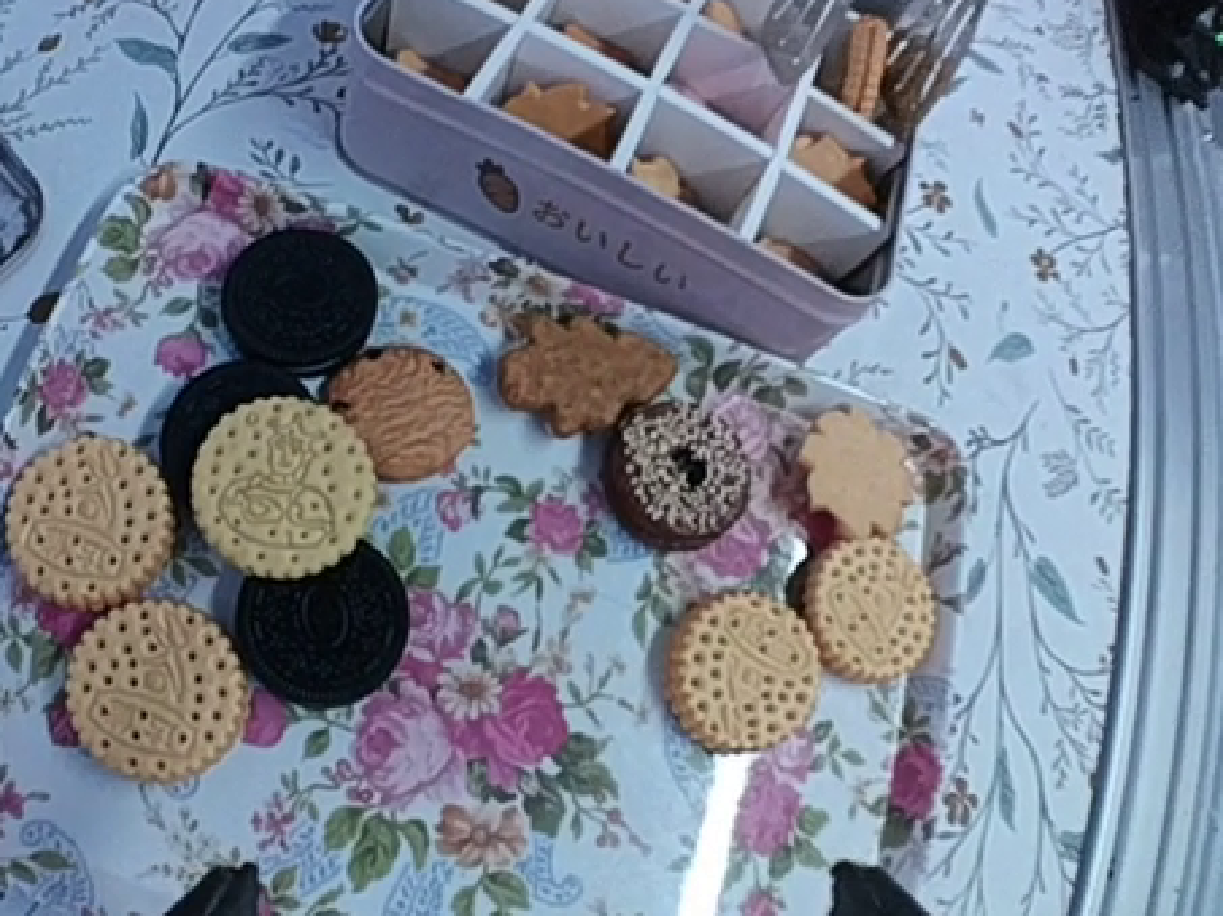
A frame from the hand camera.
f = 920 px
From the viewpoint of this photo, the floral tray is 22.9 cm away.
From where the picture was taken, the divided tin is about 27.9 cm away.
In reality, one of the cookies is 4.9 cm wide.
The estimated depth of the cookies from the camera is 22.9 cm.
